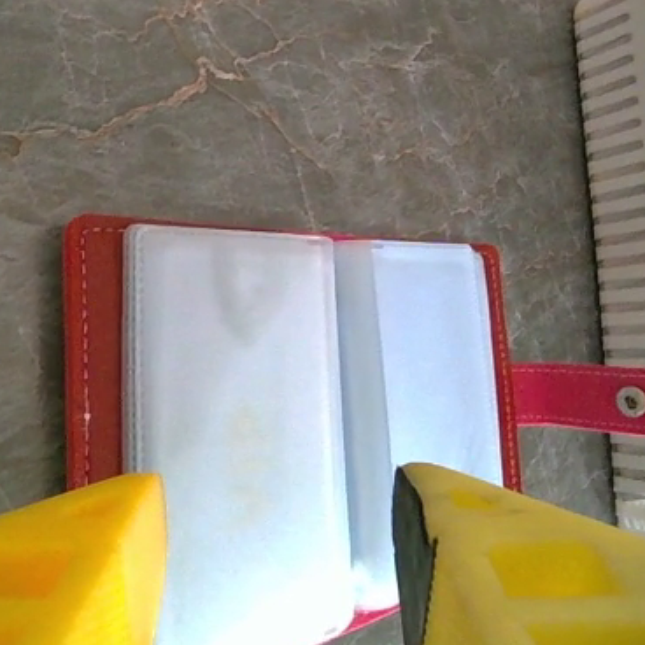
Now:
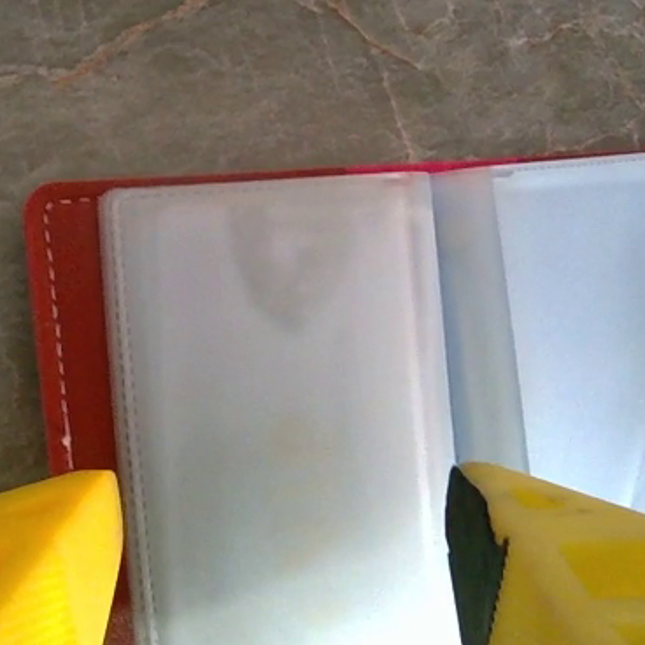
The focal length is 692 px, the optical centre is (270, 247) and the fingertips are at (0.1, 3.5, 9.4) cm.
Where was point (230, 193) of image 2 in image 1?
[213, 237]
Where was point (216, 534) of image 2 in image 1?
[191, 496]
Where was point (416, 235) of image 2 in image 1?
[326, 282]
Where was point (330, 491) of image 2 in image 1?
[267, 469]
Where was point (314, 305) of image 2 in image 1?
[262, 327]
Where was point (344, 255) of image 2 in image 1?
[282, 291]
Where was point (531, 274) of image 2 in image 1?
[393, 319]
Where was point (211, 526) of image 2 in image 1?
[187, 490]
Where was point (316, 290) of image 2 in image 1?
[263, 315]
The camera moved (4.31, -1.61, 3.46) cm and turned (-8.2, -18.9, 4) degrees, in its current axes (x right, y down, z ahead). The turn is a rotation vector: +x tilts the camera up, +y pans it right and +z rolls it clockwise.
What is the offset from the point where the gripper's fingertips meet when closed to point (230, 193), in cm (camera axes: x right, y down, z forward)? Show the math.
In image 1: (213, 237)
Lens distortion: small
Corrected for the turn = (213, 237) rotated by (8.2, 18.9, -4) degrees = (442, 130)
Shift in x = 442 - 230 = 212 px
Pixels from centre = 442 - 270 = 172 px
Depth = (focal length · move right - pixels from centre · move ahead) / shift = (692 · 4.31 - 172 · 3.46) / 212 = (2982.52 - 595.12) / 212 = 2387.4 / 212 = 11.3 cm
Right of the camera = (x - centre x) · depth / focal length = (230 - 270) · 11.3 / 692 = -0.7 cm
Down from the camera = (y - centre y) · depth / focal length = (193 - 247) · 11.3 / 692 = -0.9 cm
Offset = (right, down, depth) - fingertips = (-0.7, -0.9, 11.3) - (0.1, 3.5, 9.4) = (-0.8, -4.4, 1.9) cm
Between the fingers? no
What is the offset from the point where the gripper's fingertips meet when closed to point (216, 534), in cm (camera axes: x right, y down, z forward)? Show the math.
In image 1: (191, 496)
Lens distortion: small
Corrected for the turn = (191, 496) rotated by (8.2, 18.9, -4) degrees = (435, 389)
Shift in x = 435 - 216 = 219 px
Pixels from centre = 435 - 270 = 165 px
Depth = (focal length · move right - pixels from centre · move ahead) / shift = (692 · 4.31 - 165 · 3.46) / 219 = (2982.52 - 570.9) / 219 = 2411.62 / 219 = 11.0 cm
Right of the camera = (x - centre x) · depth / focal length = (216 - 270) · 11.0 / 692 = -0.9 cm
Down from the camera = (y - centre y) · depth / focal length = (534 - 247) · 11.0 / 692 = 4.6 cm
Offset = (right, down, depth) - fingertips = (-0.9, 4.6, 11.0) - (0.1, 3.5, 9.4) = (-1.0, 1.1, 1.6) cm
Between the fingers? maybe
